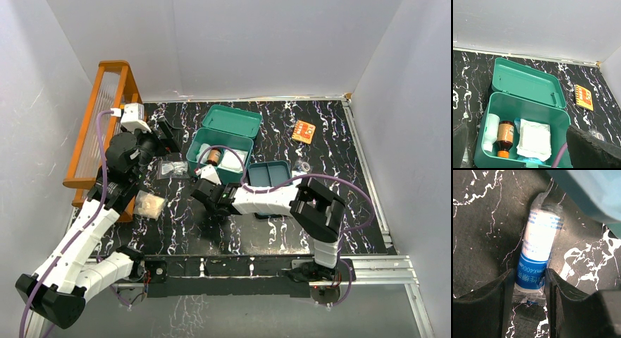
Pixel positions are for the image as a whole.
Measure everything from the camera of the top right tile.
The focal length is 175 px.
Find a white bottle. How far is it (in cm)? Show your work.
Position in the image: (490, 130)
Edge pixels: (488, 150), (494, 114)
Apparent span = sqrt((494 - 488)^2 + (150 - 114)^2) = 36 px
Real span ≈ 9.7 cm
Distance = focal length * real span / apparent span = 175 * 9.7 / 36 = 47.2 cm
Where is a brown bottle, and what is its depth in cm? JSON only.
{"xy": [505, 136], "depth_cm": 44.5}
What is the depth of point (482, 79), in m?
0.571
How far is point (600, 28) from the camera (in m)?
0.719
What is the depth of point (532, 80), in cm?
55.2
